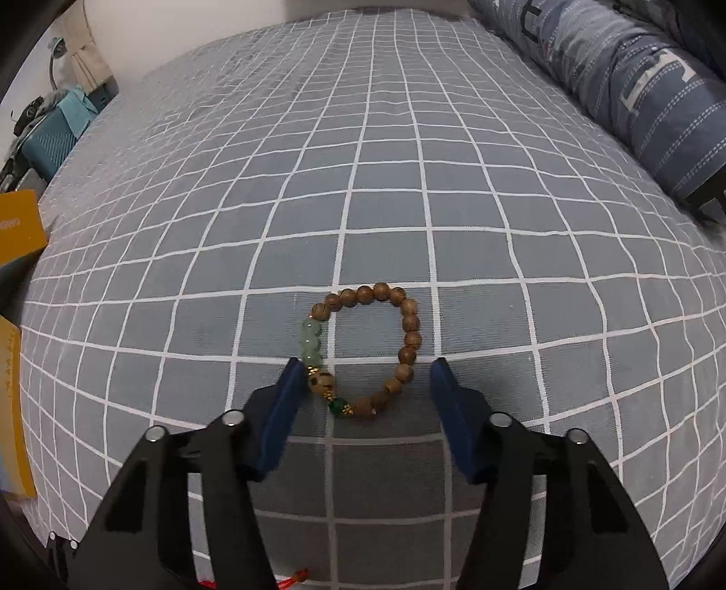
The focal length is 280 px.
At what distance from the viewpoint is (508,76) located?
34.2 centimetres

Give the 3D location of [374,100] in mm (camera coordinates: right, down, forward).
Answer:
(3, -228, 271)

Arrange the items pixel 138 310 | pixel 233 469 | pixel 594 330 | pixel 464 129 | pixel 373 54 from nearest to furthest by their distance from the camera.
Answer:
pixel 233 469 → pixel 594 330 → pixel 138 310 → pixel 464 129 → pixel 373 54

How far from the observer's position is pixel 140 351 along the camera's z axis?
125mm

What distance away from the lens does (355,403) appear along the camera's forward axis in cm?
11.1

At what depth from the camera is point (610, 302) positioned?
122mm

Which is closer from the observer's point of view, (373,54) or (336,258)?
(336,258)

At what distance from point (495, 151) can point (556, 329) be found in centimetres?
16.4

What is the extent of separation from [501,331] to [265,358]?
113 millimetres

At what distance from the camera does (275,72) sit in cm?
38.0

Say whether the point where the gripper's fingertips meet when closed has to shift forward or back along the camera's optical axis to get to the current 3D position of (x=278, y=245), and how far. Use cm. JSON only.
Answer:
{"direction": "forward", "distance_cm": 2.8}

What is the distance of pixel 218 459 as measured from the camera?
0.054 metres

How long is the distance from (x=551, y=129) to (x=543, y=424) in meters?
0.322

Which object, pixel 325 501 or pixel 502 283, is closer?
pixel 325 501

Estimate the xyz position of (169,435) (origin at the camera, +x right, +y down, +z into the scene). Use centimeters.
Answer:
(-6.0, 4.1, 5.9)

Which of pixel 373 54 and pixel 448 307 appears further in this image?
pixel 373 54

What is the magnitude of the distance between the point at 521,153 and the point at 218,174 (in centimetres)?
27.5

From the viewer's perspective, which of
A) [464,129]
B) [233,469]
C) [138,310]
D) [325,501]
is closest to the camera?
[233,469]

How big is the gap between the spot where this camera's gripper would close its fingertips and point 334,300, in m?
0.039

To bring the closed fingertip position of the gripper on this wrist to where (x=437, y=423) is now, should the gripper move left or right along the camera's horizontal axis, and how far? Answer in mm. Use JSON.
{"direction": "right", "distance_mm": 27}

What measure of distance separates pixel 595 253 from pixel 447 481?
16.3 centimetres

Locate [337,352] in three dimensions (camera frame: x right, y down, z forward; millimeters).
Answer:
(-15, 26, 124)

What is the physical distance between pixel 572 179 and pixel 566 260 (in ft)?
0.351

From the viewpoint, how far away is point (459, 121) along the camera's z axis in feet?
0.770

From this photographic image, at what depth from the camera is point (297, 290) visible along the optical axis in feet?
0.463

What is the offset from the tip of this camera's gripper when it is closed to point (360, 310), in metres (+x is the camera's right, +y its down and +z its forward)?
(-0.006, -0.029, 0.004)

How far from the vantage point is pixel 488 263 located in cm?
14.3
